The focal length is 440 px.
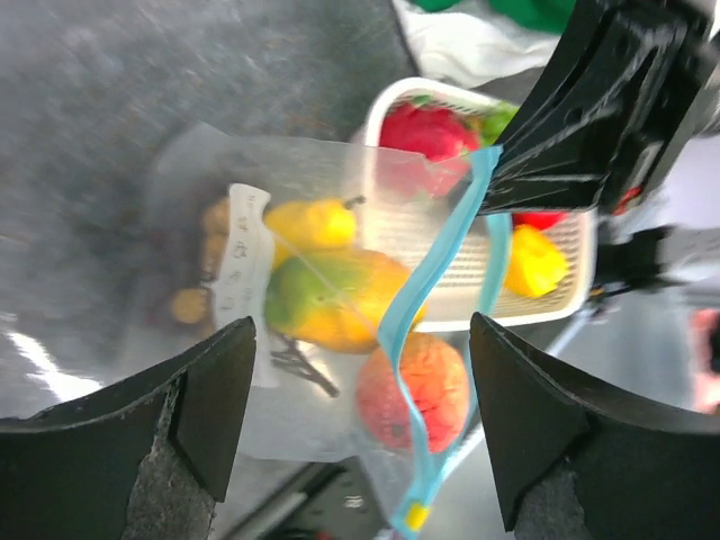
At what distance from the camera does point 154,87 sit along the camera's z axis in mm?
365

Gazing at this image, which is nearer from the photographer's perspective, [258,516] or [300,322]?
[300,322]

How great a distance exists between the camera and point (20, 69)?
316mm

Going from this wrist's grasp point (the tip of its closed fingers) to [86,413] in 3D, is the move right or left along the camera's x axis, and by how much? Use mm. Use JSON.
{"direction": "left", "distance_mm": 44}

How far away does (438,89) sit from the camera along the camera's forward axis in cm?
42.2

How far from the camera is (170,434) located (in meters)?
0.085

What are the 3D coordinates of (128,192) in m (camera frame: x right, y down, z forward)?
(-0.193, -0.064, 0.355)

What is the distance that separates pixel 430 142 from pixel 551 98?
0.201 metres

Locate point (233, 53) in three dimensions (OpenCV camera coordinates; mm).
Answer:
(-122, -200, 401)

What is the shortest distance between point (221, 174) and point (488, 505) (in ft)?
1.786

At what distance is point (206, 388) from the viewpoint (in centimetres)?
10.4

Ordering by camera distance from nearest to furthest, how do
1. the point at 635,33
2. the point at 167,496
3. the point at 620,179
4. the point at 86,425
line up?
the point at 86,425 → the point at 167,496 → the point at 635,33 → the point at 620,179

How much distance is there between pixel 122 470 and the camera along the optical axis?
6.9cm

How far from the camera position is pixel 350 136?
1.542 ft

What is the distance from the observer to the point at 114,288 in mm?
350

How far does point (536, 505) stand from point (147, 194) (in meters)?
0.364

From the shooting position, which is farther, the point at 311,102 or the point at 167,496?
the point at 311,102

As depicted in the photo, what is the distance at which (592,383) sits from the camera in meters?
0.094

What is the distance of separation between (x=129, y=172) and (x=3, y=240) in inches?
3.88

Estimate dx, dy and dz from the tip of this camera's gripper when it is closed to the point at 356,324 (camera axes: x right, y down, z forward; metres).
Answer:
(-0.004, 0.011, 0.101)

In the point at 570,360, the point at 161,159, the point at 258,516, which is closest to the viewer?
the point at 161,159

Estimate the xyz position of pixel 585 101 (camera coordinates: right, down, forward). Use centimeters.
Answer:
(9.9, -7.7, 19.7)

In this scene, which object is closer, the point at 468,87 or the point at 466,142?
the point at 466,142

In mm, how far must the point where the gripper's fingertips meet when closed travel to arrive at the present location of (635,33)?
159

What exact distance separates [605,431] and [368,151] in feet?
1.105

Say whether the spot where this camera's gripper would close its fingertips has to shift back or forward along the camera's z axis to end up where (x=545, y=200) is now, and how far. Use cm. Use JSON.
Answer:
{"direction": "forward", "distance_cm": 9.7}

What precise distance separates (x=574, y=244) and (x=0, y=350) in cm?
60.7
